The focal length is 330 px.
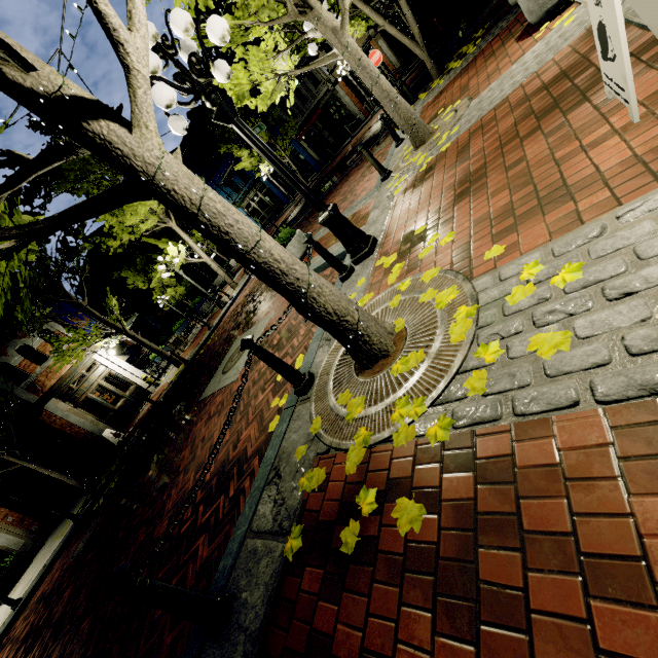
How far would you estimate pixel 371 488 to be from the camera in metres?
2.02

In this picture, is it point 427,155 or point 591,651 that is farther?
point 427,155

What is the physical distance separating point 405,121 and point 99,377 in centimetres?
1638

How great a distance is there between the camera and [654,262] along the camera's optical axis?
1589 millimetres

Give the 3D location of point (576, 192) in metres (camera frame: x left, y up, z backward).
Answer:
(-1.77, 0.98, -2.36)

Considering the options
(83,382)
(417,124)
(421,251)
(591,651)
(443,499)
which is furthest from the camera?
(83,382)

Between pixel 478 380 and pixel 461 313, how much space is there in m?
0.65

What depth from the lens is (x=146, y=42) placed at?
1.82m

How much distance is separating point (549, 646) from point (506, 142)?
14.2 ft

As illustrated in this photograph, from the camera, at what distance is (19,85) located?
68.3 inches

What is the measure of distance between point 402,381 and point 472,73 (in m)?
8.12

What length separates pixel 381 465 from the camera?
2.12 metres

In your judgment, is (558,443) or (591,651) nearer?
(591,651)

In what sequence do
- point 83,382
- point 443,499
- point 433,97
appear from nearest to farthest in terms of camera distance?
1. point 443,499
2. point 433,97
3. point 83,382

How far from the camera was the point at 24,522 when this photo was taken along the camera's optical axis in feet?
39.5

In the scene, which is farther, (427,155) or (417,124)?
(417,124)

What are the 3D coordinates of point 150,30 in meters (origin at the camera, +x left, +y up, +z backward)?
(1.93, 3.24, -3.57)

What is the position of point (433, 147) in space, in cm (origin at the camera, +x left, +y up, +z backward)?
(-184, 319, -579)

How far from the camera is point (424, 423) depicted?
6.72ft

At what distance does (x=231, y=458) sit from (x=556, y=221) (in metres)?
4.31

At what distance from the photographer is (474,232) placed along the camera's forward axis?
3043 mm

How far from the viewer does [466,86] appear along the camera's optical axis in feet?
22.7

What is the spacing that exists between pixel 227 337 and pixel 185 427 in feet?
12.6
